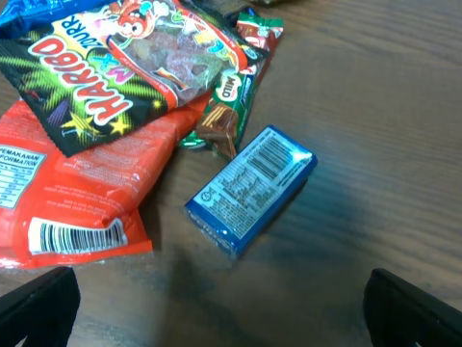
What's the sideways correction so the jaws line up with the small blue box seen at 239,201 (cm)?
1.2 to the right
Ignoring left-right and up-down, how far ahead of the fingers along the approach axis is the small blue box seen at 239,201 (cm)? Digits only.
7.6
